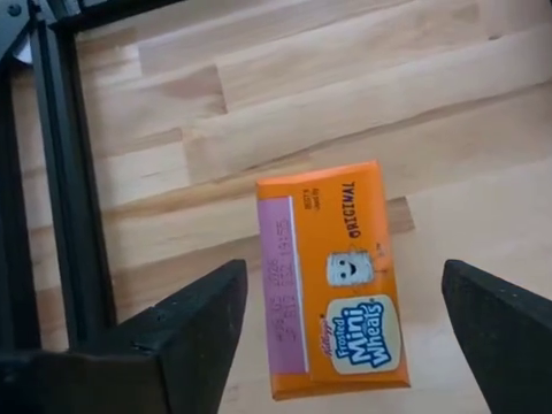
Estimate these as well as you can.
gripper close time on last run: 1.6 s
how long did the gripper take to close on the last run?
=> It took 1.6 s to close.
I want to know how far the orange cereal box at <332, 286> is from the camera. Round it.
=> 11cm
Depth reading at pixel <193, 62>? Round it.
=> 28cm
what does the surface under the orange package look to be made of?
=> It looks like light wood planks joined together.
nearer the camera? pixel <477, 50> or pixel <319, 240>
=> Pixel <319, 240>
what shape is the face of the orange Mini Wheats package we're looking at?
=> It's a rectangle, longer than it is wide.
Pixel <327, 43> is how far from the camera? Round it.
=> 26cm
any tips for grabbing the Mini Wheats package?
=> grip lightly, don't crush it
